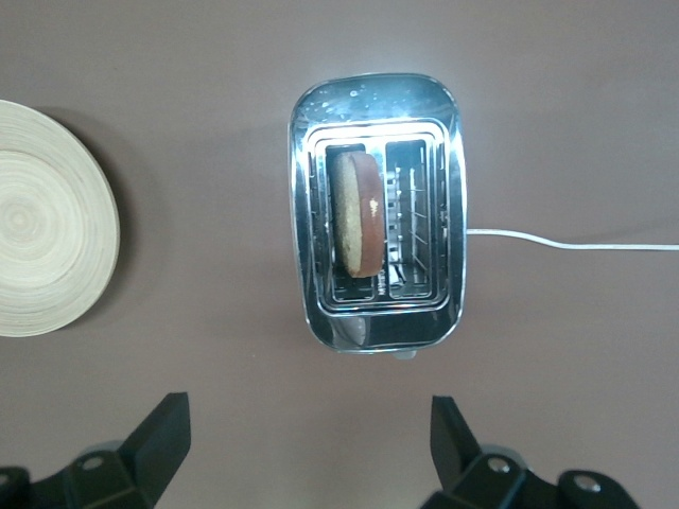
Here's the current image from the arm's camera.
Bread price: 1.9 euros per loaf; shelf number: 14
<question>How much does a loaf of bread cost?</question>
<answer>1.9 euros</answer>
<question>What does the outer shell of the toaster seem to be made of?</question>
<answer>It seems to be made of shiny, polished metal.</answer>
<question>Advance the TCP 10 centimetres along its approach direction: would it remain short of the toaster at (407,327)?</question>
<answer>Yep.</answer>
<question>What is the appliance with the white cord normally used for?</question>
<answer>Toasting bread.</answer>
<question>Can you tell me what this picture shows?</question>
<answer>A shiny toaster with a slice of bread in one slot sits on a plain surface beside a round, pale plate-like object, with two black gripper parts at the bottom edge.</answer>
